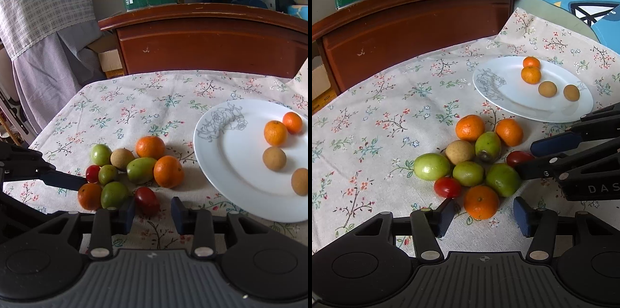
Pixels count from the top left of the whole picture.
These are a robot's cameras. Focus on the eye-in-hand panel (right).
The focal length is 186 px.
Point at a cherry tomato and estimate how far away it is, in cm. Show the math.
Position in the image: (447, 187)
Edges: (434, 183), (461, 192)
Apparent size = √((461 − 434)² + (192 − 183)²) = 28 px
True size ≈ 2.6 cm
Depth = focal length × true size / apparent size = 186 × 2.6 / 28 = 17.3 cm
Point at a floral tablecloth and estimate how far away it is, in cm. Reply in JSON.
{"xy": [360, 134], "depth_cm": 21.7}
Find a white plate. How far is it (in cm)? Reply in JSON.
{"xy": [509, 104], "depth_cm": 24.2}
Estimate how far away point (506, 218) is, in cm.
16.1
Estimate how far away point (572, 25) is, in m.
0.299
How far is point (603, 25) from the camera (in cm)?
24.3
